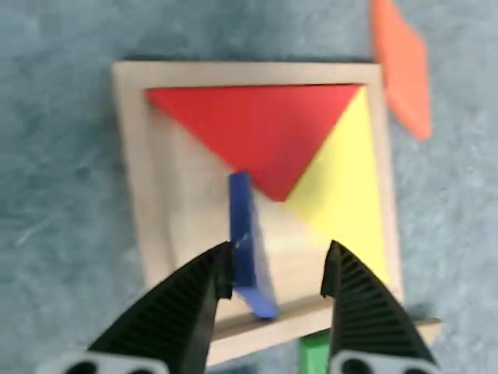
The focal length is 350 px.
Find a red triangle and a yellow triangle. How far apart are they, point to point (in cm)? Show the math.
Red triangle: at (267, 130), depth ≈ 14.9 cm
Yellow triangle: at (334, 196), depth ≈ 16.3 cm
Offset in the image plane ≈ 4.3 cm
Depth offset = 16.3 - 14.9 = 1.4 cm
Total distance = √(offset in the image plane² + depth offset²) = √(4.3² + 1.4²) = 4.5 cm
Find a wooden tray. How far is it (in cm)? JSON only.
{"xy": [177, 178], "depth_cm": 14.3}
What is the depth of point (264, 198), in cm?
15.8
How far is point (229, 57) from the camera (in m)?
0.153
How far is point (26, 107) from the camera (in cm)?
12.5
